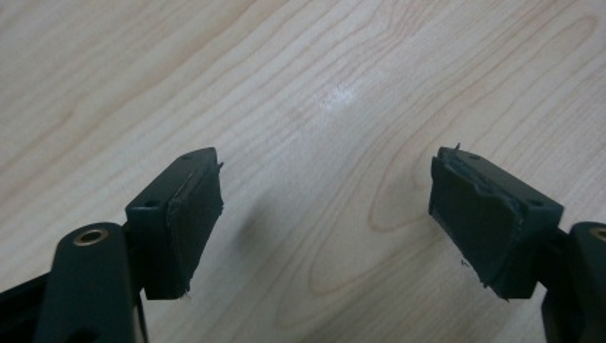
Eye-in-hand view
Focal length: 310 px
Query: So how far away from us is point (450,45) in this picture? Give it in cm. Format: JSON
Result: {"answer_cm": 12.9}
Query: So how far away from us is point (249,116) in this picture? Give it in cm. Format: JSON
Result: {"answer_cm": 12.9}
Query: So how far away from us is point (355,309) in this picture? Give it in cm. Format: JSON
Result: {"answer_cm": 10.0}
